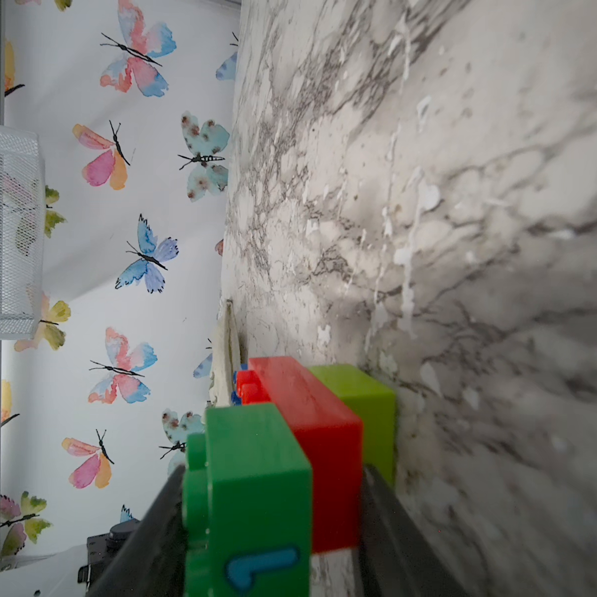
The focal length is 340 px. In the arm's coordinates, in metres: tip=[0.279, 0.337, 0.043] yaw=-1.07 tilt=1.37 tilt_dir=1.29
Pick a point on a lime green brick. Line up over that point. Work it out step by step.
Lime green brick: pixel (362, 392)
Where the gripper would land: (390, 481)
Error right in the picture ≈ 0.008 m (measured in the arm's xy plane; from this camera angle, the point appears left of the landing spot)
Error up in the picture ≈ 0.024 m
Picture right, in the arm's axes = (cos(yaw), sin(yaw)) = (cos(-1.07), sin(-1.07)) = (0.480, -0.877)
Picture up, in the arm's axes = (-sin(yaw), cos(yaw)) = (0.877, 0.480)
Move = error right × picture right + error up × picture up = 0.008 × (0.480, -0.877) + 0.024 × (0.877, 0.480) = (0.025, 0.005) m
New position = tip + move = (0.279, 0.337) + (0.025, 0.005) = (0.304, 0.342) m
Length of the move = √(0.025² + 0.005²) = 0.025 m
Lined up already (within 0.02 m)? 0.025 ≥ 0.02, so no
